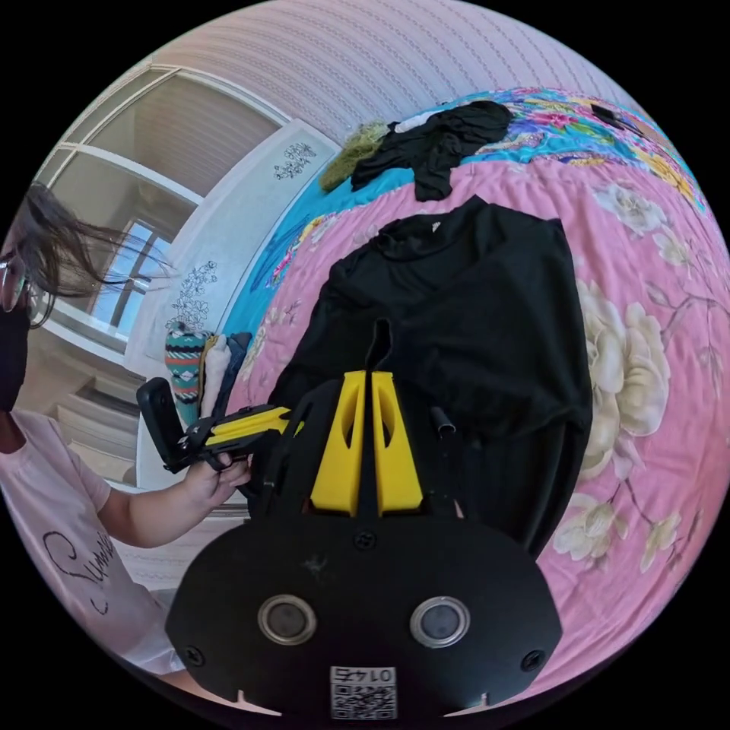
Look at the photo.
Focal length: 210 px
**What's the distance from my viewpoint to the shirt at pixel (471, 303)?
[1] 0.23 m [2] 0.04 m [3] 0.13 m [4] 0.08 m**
1

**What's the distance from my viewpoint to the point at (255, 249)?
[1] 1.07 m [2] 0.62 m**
1

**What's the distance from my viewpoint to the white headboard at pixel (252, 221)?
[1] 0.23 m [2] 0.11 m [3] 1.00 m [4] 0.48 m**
3

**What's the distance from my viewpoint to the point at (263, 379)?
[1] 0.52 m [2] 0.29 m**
1

